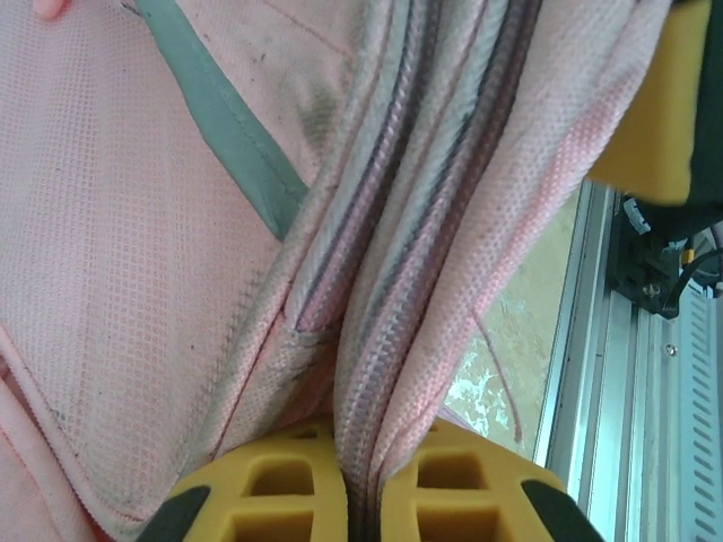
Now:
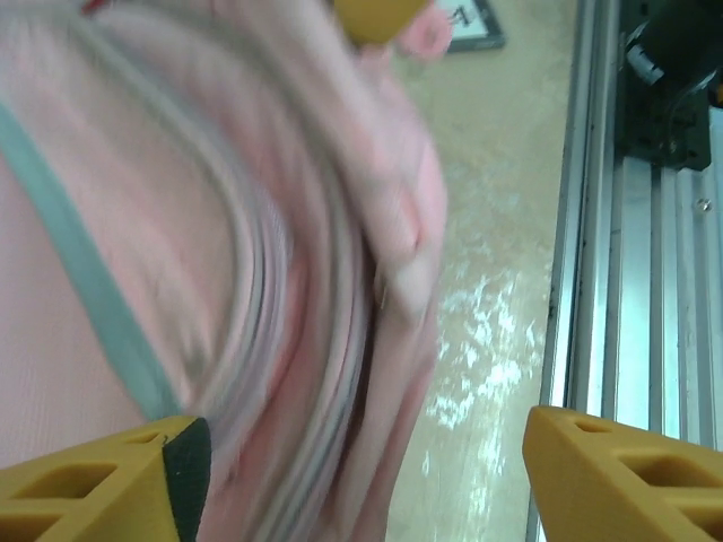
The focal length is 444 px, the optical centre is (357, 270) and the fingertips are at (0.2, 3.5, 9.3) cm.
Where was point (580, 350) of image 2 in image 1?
[557, 462]
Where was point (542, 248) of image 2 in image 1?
[540, 357]
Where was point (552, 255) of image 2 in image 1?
[547, 365]
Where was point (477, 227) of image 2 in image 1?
[490, 318]
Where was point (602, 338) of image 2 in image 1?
[581, 456]
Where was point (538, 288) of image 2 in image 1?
[532, 393]
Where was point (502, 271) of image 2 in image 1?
[503, 371]
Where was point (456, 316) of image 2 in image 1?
[460, 404]
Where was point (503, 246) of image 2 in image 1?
[507, 346]
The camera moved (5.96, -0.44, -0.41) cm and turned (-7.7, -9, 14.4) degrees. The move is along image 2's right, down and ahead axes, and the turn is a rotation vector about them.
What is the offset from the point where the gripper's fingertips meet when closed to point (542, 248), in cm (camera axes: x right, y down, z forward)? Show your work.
Same point in image 1: (540, 357)
Lens distortion: small
With the camera's turn undone = (540, 357) rotated by (7.7, 9, -14.4) degrees = (635, 241)
Parallax in x = 635 - 542 = 93 px
Pixels from centre = 635 - 357 = 278 px
Depth = (focal length · move right - pixels from centre · move ahead) / parallax = (444 · 5.96 - 278 · (-0.41)) / 93 = (2646.24 - (-113.98)) / 93 = 2760.22 / 93 = 29.7 cm
Right of the camera = (x - centre x) · depth / focal length = (542 - 357) · 29.7 / 444 = 12.4 cm
Down from the camera = (y - centre y) · depth / focal length = (248 - 270) · 29.7 / 444 = -1.5 cm
Offset = (right, down, depth) - fingertips = (12.4, -1.5, 29.7) - (0.2, 3.5, 9.3) = (12.2, -5.0, 20.4) cm
Between the fingers? no
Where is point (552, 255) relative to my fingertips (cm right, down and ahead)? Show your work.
Same point in image 1: (547, 365)
Lens distortion: small
With the camera's turn undone = (547, 365) rotated by (7.7, 9, -14.4) degrees = (644, 247)
Parallax in x = 644 - 552 = 92 px
Pixels from centre = 644 - 357 = 287 px
Depth = (focal length · move right - pixels from centre · move ahead) / parallax = (444 · 5.96 - 287 · (-0.41)) / 92 = (2646.24 - (-117.67)) / 92 = 2763.91 / 92 = 30.0 cm
Right of the camera = (x - centre x) · depth / focal length = (552 - 357) · 30.0 / 444 = 13.2 cm
Down from the camera = (y - centre y) · depth / focal length = (255 - 270) · 30.0 / 444 = -1.0 cm
Offset = (right, down, depth) - fingertips = (13.2, -1.0, 30.0) - (0.2, 3.5, 9.3) = (13.0, -4.5, 20.7) cm
Between the fingers? no
